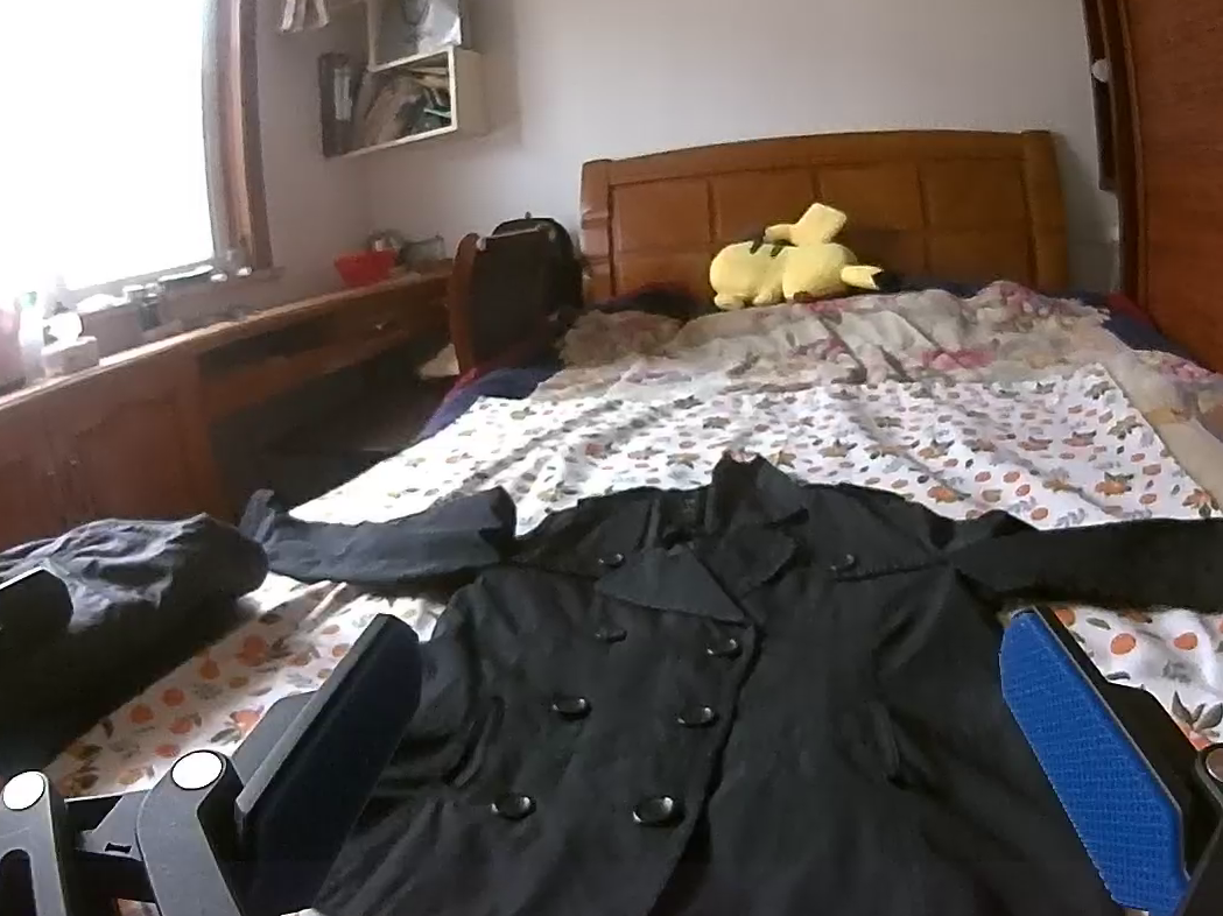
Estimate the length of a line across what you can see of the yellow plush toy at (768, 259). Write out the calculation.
Real size ≈ 38.0 cm
Opposite edges: (709, 271), (843, 246)
Size in pixels = √((843 − 709)² + (271 − 246)²) = 136 px
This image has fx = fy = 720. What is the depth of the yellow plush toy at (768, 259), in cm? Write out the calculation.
Depth = focal length × real size ÷ size in pixels = 720 × 38.0 ÷ 136 = 201.2 cm
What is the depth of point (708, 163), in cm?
213.4
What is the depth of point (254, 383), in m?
1.40
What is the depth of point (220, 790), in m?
0.06
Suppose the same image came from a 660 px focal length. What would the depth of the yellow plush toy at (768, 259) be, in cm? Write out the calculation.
Depth = focal length × real size ÷ size in pixels = 660 × 38.0 ÷ 136 = 184.4 cm
